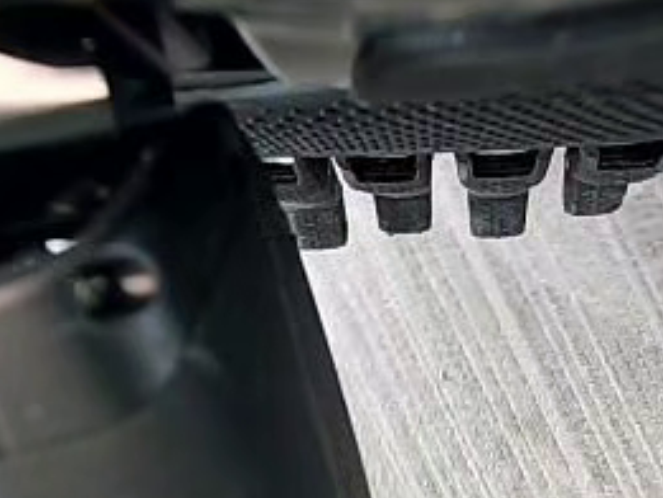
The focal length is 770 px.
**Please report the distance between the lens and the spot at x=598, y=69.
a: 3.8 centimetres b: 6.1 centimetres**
b

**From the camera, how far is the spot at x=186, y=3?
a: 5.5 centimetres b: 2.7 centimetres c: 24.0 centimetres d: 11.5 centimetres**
a

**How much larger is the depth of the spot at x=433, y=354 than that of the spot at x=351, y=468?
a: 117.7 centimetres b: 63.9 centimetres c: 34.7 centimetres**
b

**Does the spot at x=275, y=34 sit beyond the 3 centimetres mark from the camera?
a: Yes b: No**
a

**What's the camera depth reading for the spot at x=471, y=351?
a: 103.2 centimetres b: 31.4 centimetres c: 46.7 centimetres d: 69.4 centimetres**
d

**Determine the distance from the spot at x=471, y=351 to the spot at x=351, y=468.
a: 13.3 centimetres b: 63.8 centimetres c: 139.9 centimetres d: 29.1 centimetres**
b

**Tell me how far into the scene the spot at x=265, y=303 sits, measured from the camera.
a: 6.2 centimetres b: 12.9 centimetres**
a

